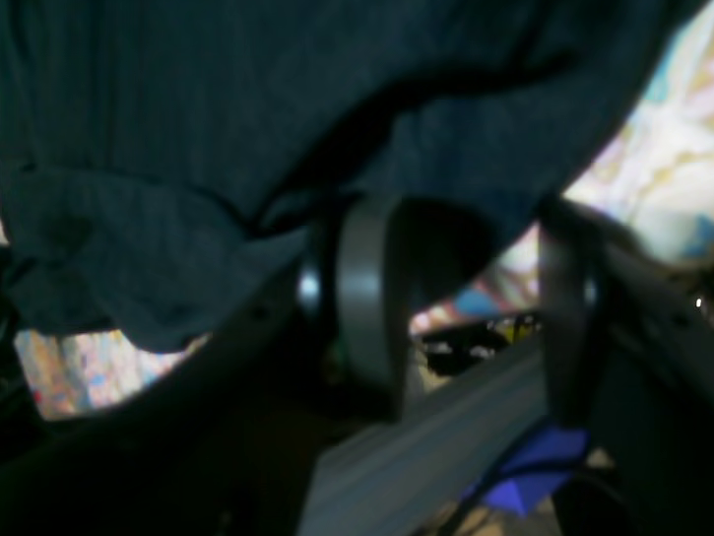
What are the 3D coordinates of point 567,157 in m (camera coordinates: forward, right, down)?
(0.098, 0.040, -0.021)

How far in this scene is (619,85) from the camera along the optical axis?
0.291 feet

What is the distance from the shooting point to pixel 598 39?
8.8 centimetres

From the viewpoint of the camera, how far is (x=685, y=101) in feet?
0.296

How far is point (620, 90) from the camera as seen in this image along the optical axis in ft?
0.292

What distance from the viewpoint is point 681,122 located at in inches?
3.62

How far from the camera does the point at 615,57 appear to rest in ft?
0.287

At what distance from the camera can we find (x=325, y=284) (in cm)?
8.9

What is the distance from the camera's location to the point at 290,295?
91 millimetres

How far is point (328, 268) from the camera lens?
3.52 inches
